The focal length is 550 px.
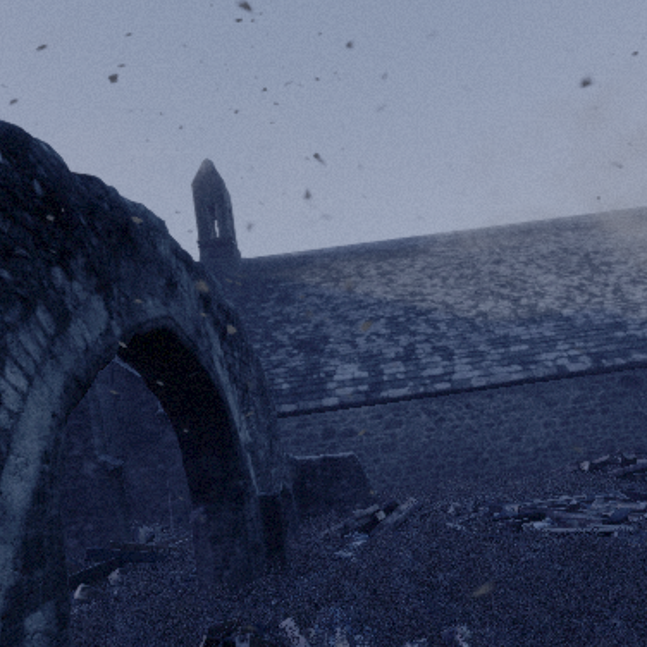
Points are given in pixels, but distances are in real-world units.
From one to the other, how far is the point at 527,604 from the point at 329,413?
379 inches

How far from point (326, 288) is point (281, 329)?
2.72 metres

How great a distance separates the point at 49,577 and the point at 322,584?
4855 millimetres

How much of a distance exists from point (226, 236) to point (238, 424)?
14640mm

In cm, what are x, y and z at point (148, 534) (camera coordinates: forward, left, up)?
(1248, 410, -498)

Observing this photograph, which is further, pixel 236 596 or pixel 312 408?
pixel 312 408

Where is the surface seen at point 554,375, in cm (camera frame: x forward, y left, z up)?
(1465, -624, -146)

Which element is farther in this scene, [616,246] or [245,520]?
[616,246]

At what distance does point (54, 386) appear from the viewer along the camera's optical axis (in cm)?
352

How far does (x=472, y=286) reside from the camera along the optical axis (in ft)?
61.4

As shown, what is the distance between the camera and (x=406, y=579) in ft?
22.5

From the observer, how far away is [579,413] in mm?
14641

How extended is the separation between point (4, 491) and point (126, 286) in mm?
2345

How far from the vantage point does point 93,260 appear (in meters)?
4.28

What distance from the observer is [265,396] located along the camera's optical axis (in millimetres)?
10100

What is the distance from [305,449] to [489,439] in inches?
197

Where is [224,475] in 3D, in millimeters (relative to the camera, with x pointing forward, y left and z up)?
(7570, 1391, -2165)

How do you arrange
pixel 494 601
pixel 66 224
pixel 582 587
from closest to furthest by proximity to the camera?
pixel 66 224
pixel 582 587
pixel 494 601

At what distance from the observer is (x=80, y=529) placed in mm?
10403

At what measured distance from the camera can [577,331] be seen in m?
16.1

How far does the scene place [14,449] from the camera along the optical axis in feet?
9.83

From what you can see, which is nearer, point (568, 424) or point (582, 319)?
point (568, 424)

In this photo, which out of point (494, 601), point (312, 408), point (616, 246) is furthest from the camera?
point (616, 246)
